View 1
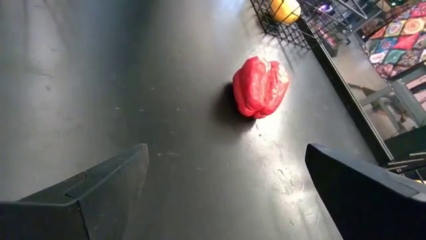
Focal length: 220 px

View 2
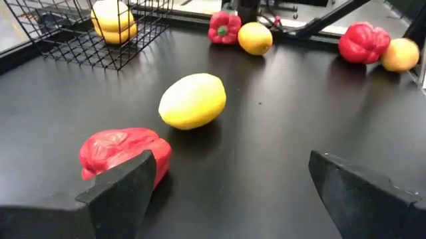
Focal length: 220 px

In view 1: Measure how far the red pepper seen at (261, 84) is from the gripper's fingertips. roughly 178 millimetres
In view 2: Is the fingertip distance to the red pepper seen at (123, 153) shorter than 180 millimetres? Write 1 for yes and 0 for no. 1
